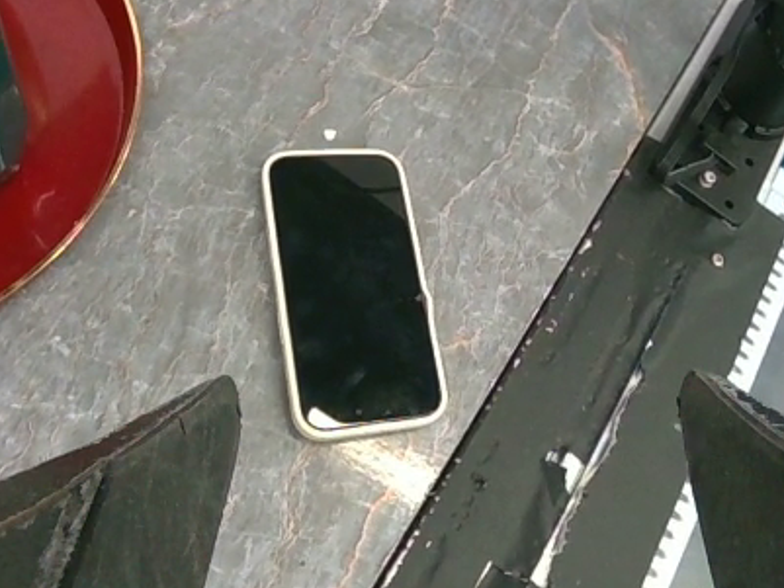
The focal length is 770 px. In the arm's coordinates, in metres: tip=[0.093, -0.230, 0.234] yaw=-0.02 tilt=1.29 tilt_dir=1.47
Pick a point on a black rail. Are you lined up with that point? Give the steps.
Black rail: at (575, 475)
Spot straight below the gripper: (325, 524)
Error right in the image: about 0.125 m
Error up in the image: about 0.029 m
Image right, in the arm's axes = (cos(yaw), sin(yaw)) = (cos(-0.02), sin(-0.02)) = (1.000, -0.020)
Image up, in the arm's axes = (-sin(yaw), cos(yaw)) = (0.020, 1.000)
Move = error right * image right + error up * image up = 0.125 * (1.000, -0.020) + 0.029 * (0.020, 1.000) = (0.126, 0.027) m
New position = tip + move = (0.093, -0.230) + (0.126, 0.027) = (0.219, -0.203) m
Distance to move = sqrt(0.126^2 + 0.027^2) = 0.129 m
Lined up (within 0.02 m)? 0.129 >= 0.02, so no
